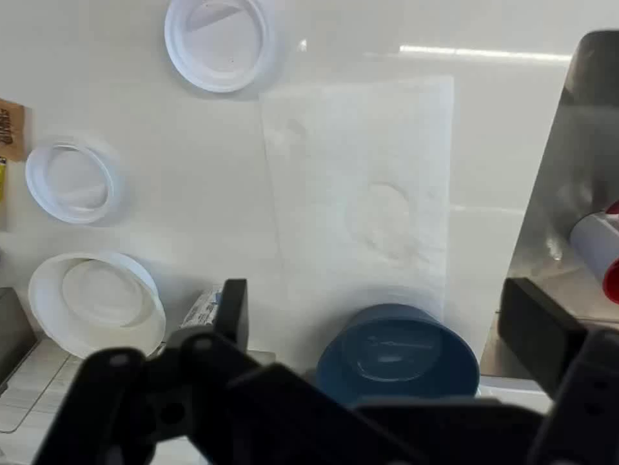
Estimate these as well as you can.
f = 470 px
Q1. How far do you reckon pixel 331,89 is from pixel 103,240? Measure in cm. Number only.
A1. 31.4

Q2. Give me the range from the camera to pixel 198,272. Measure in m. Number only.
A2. 0.557

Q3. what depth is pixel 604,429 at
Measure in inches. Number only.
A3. 3.2

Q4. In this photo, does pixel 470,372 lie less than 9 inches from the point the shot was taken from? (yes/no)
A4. No

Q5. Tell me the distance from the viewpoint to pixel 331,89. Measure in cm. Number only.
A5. 44.7

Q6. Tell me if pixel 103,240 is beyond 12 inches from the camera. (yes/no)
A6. Yes

